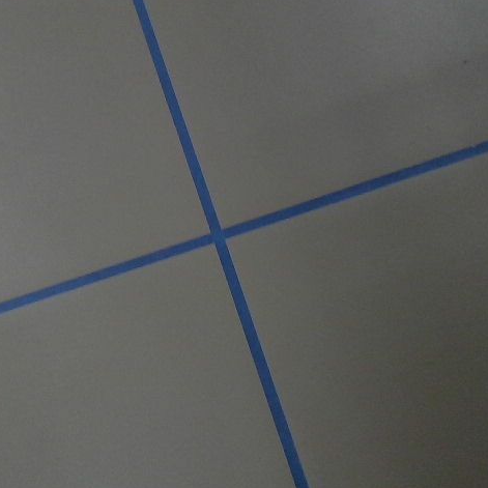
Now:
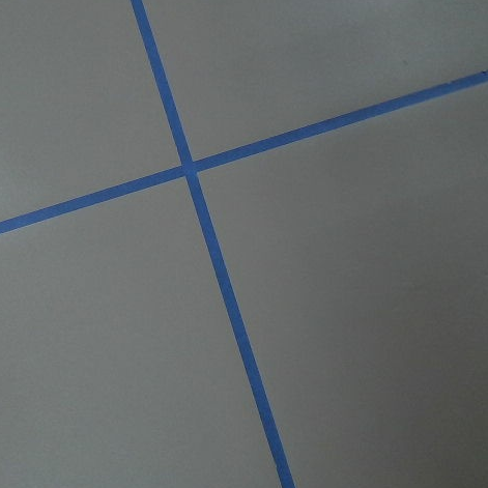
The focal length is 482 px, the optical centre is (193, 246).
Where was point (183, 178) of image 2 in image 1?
[212, 245]
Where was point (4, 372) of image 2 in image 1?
[44, 435]
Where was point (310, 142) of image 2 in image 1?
[335, 208]
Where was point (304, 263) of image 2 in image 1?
[333, 328]
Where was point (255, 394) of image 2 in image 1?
[287, 460]
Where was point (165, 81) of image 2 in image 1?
[193, 152]
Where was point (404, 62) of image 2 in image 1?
[427, 127]
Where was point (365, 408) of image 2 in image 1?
[399, 476]
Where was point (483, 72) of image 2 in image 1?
out of view
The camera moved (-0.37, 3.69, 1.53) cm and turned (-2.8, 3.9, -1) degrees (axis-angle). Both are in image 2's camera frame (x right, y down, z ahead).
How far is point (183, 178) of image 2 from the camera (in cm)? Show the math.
In image 1: (212, 245)
Lens distortion: small
With the camera's turn undone = (212, 245) rotated by (2.8, -3.9, 1) degrees = (179, 221)
Parallax in y = 221 - 178 = 43 px
Pixels from centre = 221 - 246 = -25 px
Depth = (focal length · move down - pixels from centre · move ahead) / parallax = (482 · 3.69 - (-25) · 1.53) / 43 = (1778.58 - (-38.25)) / 43 = 1816.83 / 43 = 42.3 cm
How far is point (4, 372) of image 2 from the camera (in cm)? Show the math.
In image 1: (44, 435)
Lens distortion: small
With the camera's turn undone = (44, 435) rotated by (2.8, -3.9, 1) degrees = (7, 410)
Parallax in y = 410 - 372 = 38 px
Pixels from centre = 410 - 246 = 164 px
Depth = (focal length · move down - pixels from centre · move ahead) / parallax = (482 · 3.69 - 164 · 1.53) / 38 = (1778.58 - 250.92) / 38 = 1527.66 / 38 = 40.2 cm
